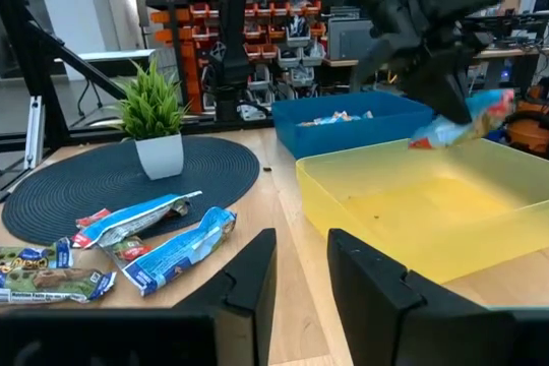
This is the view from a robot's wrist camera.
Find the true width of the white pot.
0.061 m.
